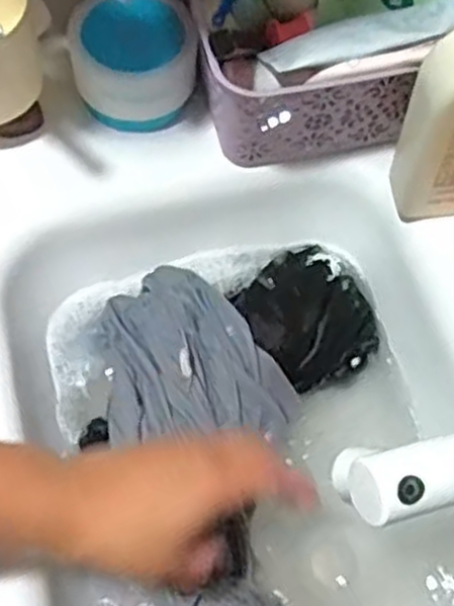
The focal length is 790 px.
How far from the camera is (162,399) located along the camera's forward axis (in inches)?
20.43

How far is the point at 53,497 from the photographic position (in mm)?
379

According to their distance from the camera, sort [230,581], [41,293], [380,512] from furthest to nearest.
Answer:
[41,293] > [230,581] > [380,512]

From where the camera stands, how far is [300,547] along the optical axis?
56.2 cm

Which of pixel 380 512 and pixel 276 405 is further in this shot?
pixel 276 405

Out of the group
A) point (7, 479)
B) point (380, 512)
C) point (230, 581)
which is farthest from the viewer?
point (230, 581)

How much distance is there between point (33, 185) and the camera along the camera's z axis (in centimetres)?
57.3

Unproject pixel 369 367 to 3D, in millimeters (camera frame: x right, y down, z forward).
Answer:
(109, 49, 606)

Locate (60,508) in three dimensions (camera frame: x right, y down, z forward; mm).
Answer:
(-78, 95, 380)

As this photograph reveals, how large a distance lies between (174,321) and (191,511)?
15.3cm

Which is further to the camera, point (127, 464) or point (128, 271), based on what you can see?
point (128, 271)

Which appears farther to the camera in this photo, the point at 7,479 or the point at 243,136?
the point at 243,136

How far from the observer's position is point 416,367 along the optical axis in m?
0.646

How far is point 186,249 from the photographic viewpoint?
60.8 cm

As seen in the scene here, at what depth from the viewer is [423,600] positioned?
526 mm

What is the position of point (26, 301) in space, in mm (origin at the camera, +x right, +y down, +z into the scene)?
(-142, -1, 572)

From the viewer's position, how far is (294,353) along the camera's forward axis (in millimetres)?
572

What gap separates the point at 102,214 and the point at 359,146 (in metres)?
0.196

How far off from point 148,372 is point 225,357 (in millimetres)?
54

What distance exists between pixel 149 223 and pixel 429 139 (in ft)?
0.708

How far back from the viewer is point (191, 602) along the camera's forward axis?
50.6 cm

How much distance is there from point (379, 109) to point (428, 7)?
0.076 m

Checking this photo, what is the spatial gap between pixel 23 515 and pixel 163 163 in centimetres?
29.7
